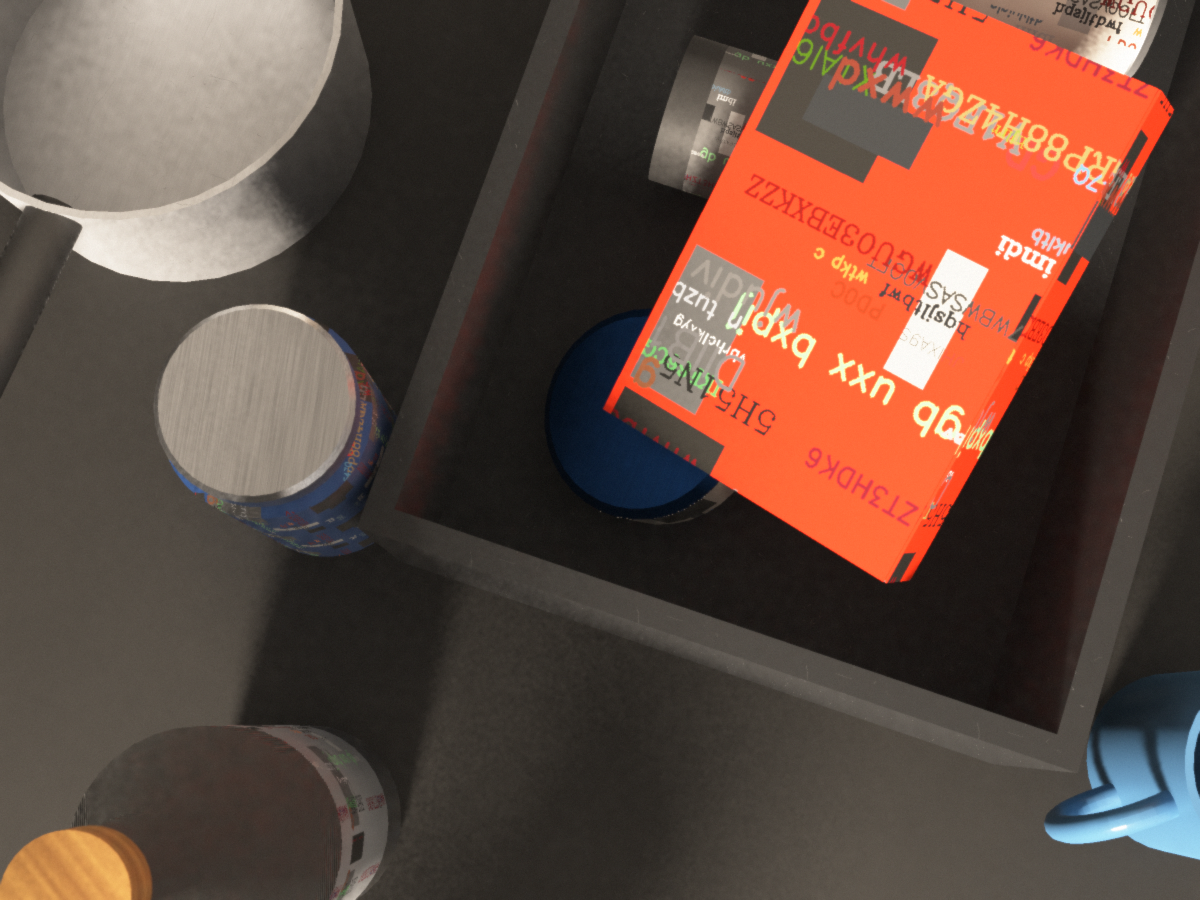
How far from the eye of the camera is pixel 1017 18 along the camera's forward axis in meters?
0.668

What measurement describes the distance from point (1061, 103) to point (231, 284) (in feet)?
1.167

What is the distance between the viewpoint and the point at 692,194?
0.699 meters

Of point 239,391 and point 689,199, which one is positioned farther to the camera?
point 689,199

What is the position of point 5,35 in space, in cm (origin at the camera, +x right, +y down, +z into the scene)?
(-25.9, -18.1, 70.0)

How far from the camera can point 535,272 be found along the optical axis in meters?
0.694

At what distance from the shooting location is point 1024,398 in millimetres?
684

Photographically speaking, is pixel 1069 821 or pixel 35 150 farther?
pixel 35 150

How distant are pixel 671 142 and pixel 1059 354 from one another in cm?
19.1

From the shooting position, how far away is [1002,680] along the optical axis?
64.8 cm

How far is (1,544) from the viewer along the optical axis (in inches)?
26.67

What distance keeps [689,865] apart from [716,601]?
10.8 centimetres

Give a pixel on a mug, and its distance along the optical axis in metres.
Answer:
(1141, 766), 0.593 metres

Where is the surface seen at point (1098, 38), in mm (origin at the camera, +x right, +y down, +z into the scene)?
(207, -171, 665)

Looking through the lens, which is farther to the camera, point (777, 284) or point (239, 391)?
point (777, 284)

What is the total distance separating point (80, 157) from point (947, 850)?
47.3cm

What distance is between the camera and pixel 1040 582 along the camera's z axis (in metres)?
0.640

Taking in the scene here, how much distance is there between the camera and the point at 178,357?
0.534 m
